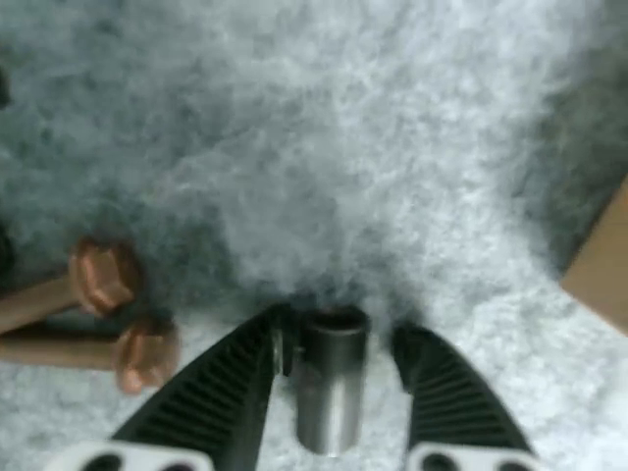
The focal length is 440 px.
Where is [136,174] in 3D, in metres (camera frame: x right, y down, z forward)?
(-0.045, -0.015, 0.107)

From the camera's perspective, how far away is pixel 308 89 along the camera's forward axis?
0.332ft

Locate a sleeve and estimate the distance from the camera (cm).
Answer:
[333,393], 10.8 cm

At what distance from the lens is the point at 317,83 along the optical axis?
101mm

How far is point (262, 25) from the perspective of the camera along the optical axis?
0.322 ft

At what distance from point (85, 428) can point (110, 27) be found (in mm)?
106

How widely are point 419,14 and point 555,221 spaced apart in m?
0.058

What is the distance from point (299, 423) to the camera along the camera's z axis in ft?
0.377

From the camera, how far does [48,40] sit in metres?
0.100

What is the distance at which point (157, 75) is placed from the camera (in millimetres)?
101

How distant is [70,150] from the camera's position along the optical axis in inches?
4.16

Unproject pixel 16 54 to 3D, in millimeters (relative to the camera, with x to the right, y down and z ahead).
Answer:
(-70, -41, 100)

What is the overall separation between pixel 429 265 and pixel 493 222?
1.9cm

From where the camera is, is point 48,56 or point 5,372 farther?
point 5,372

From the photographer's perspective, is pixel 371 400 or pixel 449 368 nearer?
pixel 449 368

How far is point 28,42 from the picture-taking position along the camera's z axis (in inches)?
3.93
